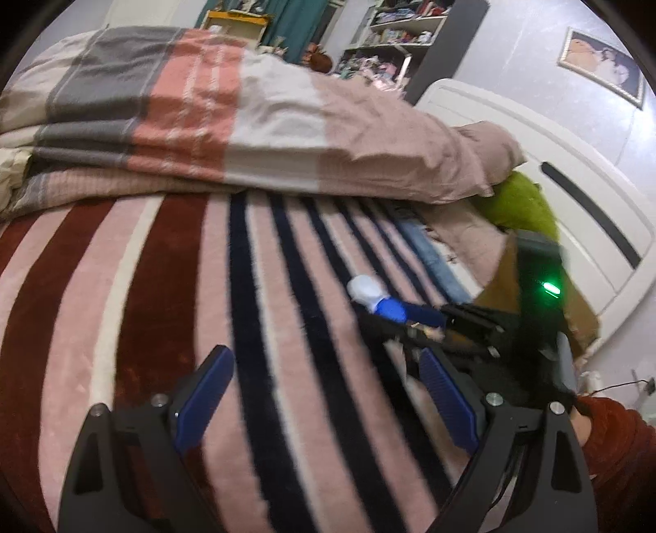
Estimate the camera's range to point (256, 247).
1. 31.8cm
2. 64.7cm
1
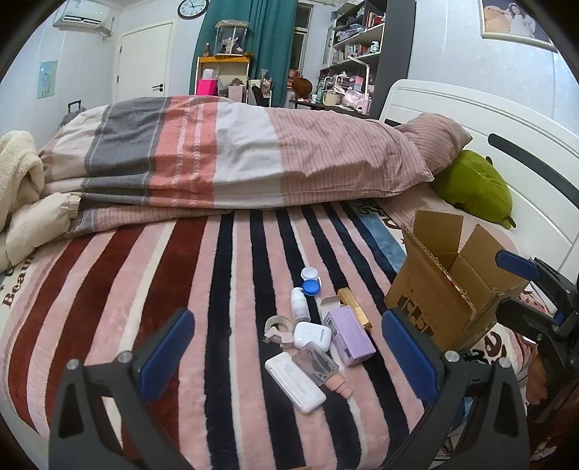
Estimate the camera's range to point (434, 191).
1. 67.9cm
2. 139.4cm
1
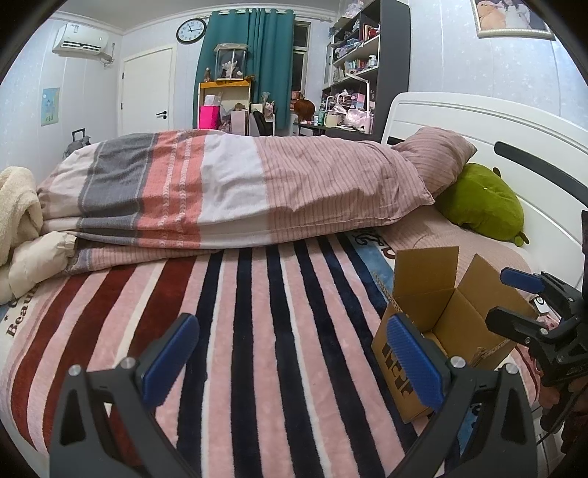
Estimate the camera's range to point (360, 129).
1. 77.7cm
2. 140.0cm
2
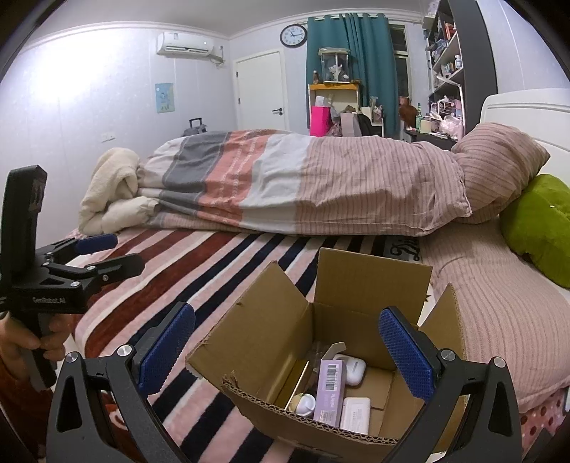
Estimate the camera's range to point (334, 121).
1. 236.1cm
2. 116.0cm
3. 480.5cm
1
